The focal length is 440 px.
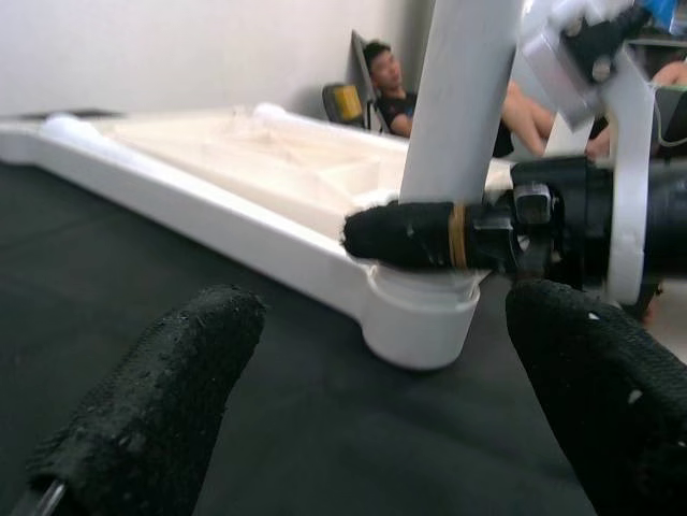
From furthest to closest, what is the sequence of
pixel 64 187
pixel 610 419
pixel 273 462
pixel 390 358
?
pixel 64 187 → pixel 390 358 → pixel 273 462 → pixel 610 419

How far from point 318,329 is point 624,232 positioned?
175mm

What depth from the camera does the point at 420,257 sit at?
22.4cm

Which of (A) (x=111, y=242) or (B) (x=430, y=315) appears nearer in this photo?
(B) (x=430, y=315)

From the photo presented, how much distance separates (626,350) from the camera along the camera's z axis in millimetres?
68

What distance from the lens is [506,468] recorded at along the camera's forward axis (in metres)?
0.203

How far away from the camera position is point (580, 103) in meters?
0.172

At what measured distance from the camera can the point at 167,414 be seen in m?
0.062

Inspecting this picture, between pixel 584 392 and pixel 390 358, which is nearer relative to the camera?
pixel 584 392

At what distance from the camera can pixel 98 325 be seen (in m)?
0.249

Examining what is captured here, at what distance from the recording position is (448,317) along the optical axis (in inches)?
9.64

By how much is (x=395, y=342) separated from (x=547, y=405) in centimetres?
16.8

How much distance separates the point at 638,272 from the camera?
0.160 meters

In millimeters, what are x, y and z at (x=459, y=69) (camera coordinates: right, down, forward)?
(54, -89, 204)

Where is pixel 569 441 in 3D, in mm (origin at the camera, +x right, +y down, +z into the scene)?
(41, 33, 80)

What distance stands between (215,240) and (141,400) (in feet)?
0.982

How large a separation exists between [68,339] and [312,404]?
5.39 inches
